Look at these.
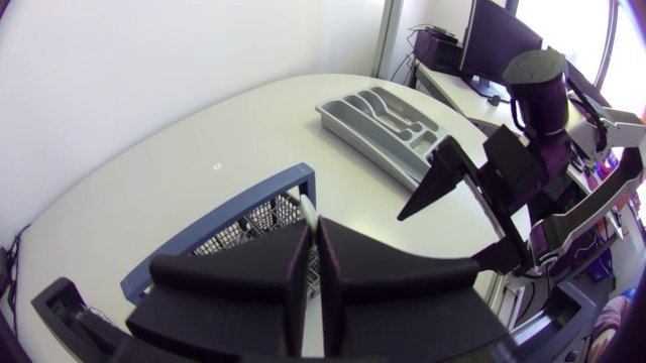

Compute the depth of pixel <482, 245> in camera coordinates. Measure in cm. Roughly 37.5 cm.
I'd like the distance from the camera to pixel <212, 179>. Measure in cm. Roughly 46.1 cm.
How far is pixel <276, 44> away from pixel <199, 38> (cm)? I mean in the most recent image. Roughly 29.6 cm.
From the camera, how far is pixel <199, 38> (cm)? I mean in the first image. Roughly 52.3 cm.
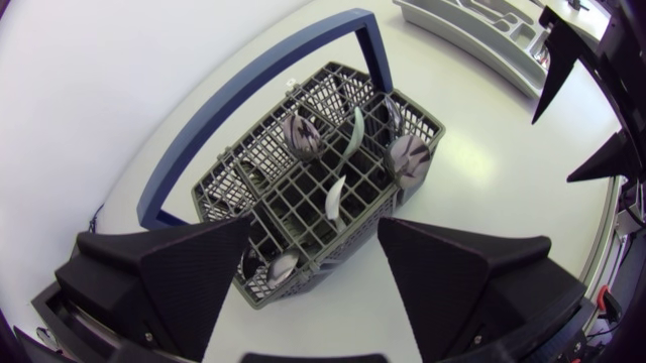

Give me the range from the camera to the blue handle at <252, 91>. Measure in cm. Roughly 11.0 cm.
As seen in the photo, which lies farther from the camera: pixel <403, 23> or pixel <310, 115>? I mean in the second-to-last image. Pixel <403, 23>.
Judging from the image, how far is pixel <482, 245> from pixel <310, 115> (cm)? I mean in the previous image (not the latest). Roughly 56.9 cm.
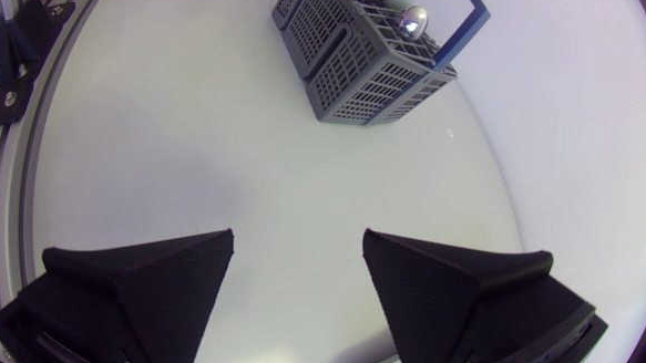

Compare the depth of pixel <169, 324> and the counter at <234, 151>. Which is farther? The counter at <234, 151>.
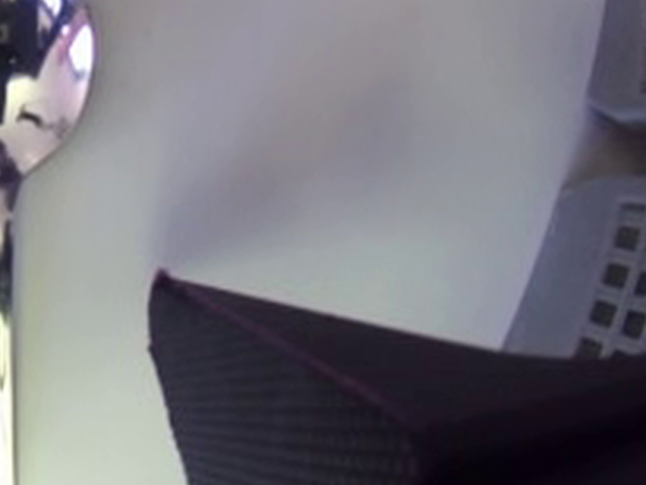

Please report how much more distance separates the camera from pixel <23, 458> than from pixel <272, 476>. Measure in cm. Roughly 4.4 cm.
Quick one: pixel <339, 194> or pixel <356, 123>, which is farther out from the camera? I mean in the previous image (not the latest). Pixel <356, 123>.
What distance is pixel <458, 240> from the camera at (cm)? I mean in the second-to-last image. Roughly 34.2 cm.
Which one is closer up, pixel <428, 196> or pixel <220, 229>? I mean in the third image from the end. Pixel <220, 229>.
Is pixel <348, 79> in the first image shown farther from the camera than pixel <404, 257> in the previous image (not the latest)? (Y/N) Y.
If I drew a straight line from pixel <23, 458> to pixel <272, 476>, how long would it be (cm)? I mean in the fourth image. Roughly 6.8 cm.
